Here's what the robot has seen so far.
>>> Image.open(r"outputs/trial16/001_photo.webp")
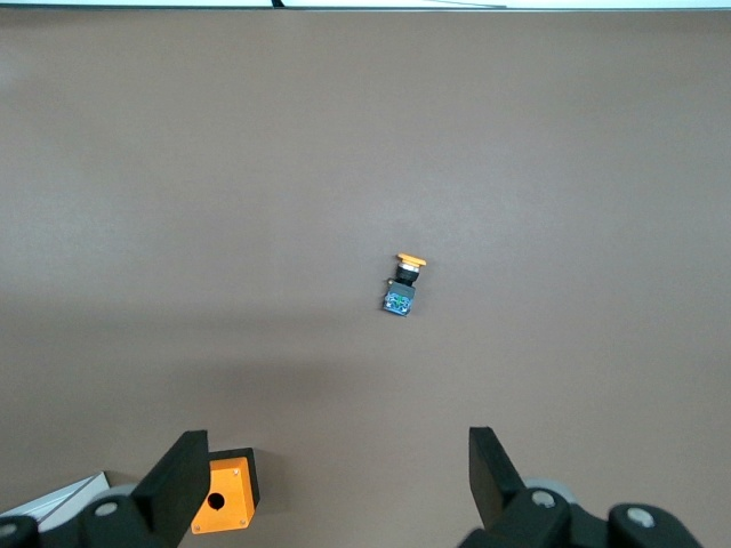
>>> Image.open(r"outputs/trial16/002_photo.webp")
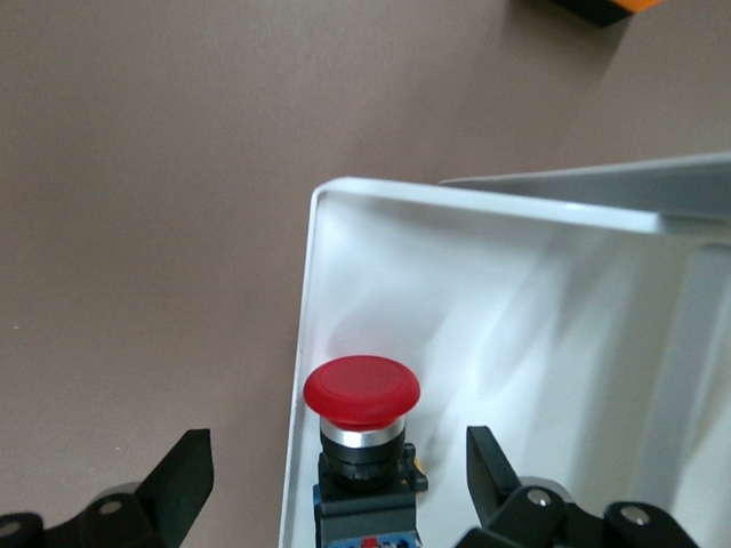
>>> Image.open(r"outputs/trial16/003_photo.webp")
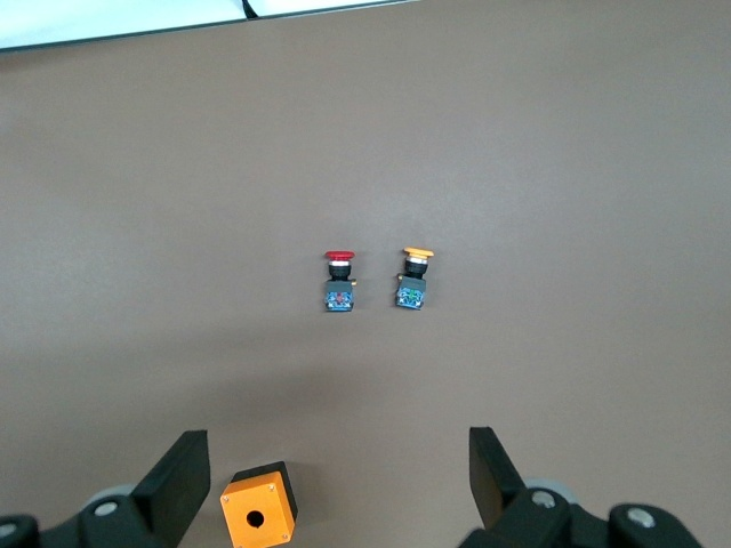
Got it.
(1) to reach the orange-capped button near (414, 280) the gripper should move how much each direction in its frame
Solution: Move the gripper 2.9 inches right, 0.3 inches up and 16.1 inches forward.
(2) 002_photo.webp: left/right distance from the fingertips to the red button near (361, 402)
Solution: Should be 0.3 inches right.
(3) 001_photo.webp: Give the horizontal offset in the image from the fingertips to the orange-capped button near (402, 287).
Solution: Just about 2.3 inches right.
